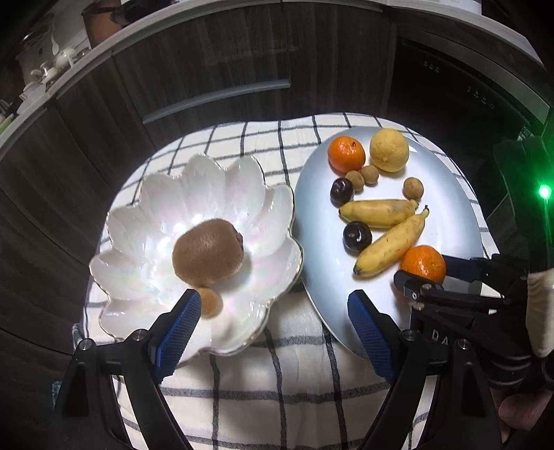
Quick check: how far is the white petal-shaped bowl at 138,249 from the kiwi at 207,254? Use inches. A rough figure will do.
Answer: 4
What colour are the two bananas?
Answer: The bananas are yellow.
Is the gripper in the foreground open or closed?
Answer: It is open.
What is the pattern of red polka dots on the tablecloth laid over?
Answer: No polka dots; it's checked with dark lines.
